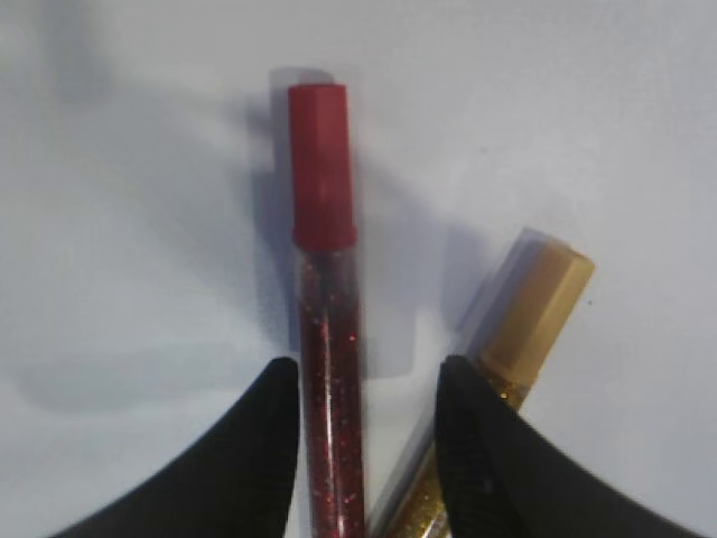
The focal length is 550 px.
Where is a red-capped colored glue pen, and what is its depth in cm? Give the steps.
Position in the image: (325, 230)
Endpoints: (299, 312), (359, 309)
Span in pixels = sqrt((359 - 299)^2 + (312 - 309)^2) = 60 px
True span ≈ 1.3 cm
Depth = focal length * true span / span in pixels = 550 * 1.3 / 60 = 11.9 cm
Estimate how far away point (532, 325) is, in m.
0.125
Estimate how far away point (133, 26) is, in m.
0.106
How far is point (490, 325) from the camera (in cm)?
13.4
